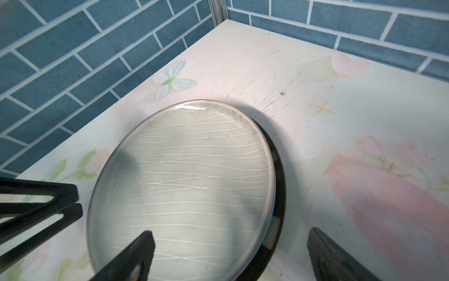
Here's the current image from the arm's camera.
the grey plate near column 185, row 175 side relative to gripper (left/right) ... Left.
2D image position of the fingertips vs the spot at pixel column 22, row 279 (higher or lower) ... Higher.
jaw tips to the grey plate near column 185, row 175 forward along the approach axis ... 10.0 cm.
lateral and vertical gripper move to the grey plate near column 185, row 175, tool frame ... Left 5.2 cm and down 3.0 cm.
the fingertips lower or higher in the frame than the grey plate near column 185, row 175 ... Lower.
